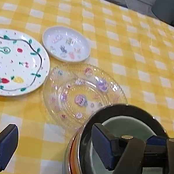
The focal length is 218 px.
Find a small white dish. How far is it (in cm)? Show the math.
Location: (66, 44)
Endpoints: (42, 36), (90, 52)
Size in pixels = √((90 − 42)² + (52 − 36)²) = 51 px
Physical size ≈ 10.0 cm
Distance = focal length × physical size ÷ size in pixels = 218 × 10.0 ÷ 51 = 42.7 cm
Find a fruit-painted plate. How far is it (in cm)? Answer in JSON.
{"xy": [5, 63], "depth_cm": 35.7}
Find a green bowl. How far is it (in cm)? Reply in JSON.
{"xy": [129, 130], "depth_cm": 23.4}
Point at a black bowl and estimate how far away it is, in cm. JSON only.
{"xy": [126, 111], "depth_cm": 23.7}
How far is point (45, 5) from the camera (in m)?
0.51
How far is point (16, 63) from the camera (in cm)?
36.4
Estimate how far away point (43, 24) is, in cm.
46.1
